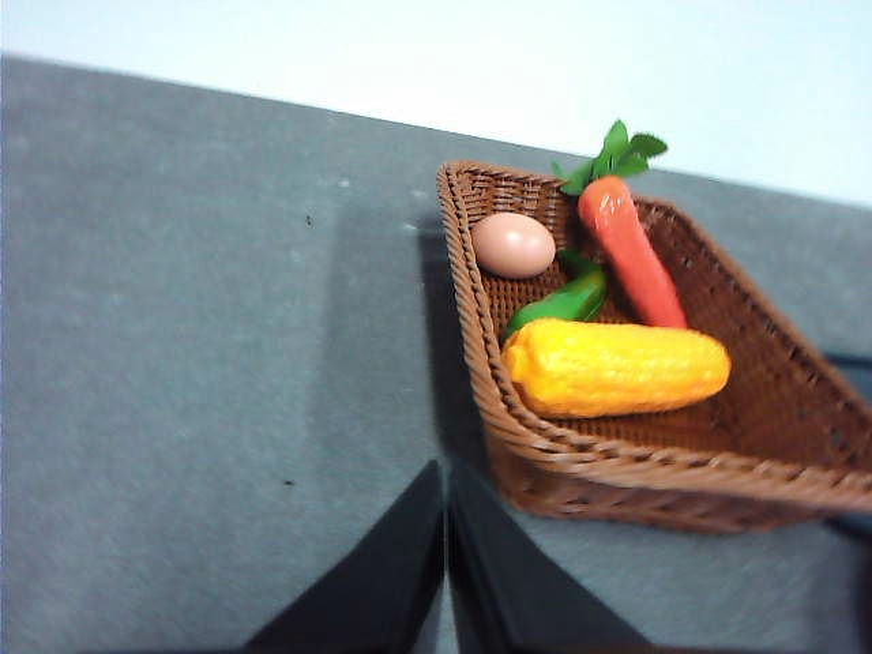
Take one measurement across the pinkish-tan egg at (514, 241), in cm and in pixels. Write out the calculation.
Physical span ≈ 4.4 cm
Endpoints: (514, 213), (514, 278)
Span in the image = 278 - 213 = 65 px
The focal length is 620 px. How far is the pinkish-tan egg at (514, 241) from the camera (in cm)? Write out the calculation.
Distance from the camera = focal length × physical span / span in the image = 620 × 4.4 / 65 = 42.0 cm
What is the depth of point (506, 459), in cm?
25.8
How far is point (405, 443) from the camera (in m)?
0.295
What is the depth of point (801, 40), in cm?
74.1
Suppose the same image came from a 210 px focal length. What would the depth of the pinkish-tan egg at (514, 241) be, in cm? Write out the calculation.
Distance from the camera = focal length × physical span / span in the image = 210 × 4.4 / 65 = 14.2 cm
